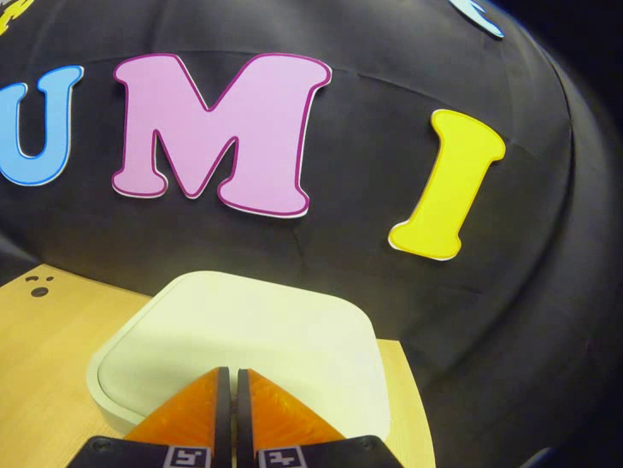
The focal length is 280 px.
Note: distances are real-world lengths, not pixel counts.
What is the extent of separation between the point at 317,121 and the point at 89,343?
2.017 feet

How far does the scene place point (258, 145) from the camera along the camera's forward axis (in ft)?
1.248

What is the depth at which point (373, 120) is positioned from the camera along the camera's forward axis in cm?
37.1

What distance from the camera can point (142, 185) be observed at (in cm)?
39.7

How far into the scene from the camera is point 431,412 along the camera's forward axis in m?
0.578

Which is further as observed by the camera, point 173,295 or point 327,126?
point 327,126

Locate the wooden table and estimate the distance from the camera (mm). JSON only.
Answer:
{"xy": [26, 368], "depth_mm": 225}

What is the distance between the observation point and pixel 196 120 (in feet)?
1.164

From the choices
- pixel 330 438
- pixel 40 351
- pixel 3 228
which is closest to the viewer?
pixel 330 438

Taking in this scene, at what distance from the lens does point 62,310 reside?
418 mm

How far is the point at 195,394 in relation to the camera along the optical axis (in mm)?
98

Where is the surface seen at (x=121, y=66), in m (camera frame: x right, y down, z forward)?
(-0.278, -0.339, 0.295)

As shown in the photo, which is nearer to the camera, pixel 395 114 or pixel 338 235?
pixel 395 114

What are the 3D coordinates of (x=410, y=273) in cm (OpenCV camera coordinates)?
(19.5, 7.8, 50.1)

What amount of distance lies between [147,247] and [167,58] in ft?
1.361

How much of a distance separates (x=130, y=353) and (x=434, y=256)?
492 millimetres

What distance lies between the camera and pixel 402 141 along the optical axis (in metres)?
0.384

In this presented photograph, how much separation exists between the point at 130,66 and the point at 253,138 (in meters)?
0.263
